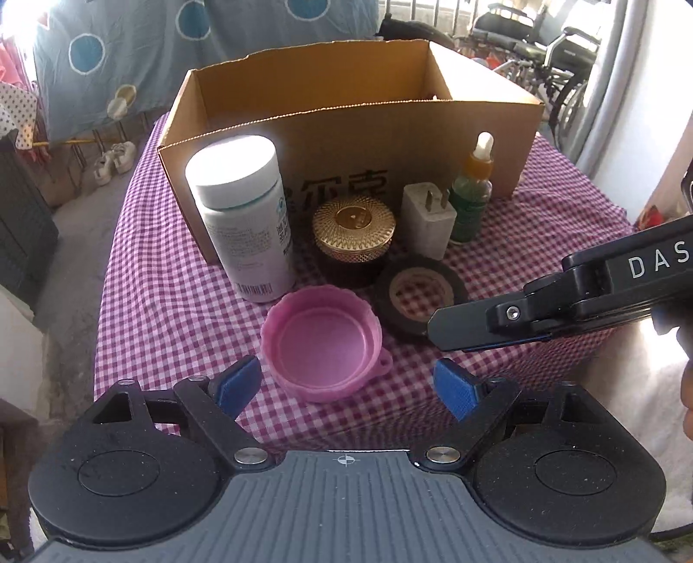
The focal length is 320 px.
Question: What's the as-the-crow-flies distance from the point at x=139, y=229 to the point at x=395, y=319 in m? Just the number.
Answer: 0.257

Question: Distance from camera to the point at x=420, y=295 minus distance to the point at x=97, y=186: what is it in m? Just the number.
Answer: -0.911

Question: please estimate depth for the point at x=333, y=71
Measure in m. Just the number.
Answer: 0.331

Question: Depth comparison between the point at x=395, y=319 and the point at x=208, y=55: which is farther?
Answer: point at x=208, y=55

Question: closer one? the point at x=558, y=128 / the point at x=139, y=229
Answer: point at x=139, y=229

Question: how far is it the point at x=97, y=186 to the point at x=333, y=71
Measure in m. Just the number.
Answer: 1.410

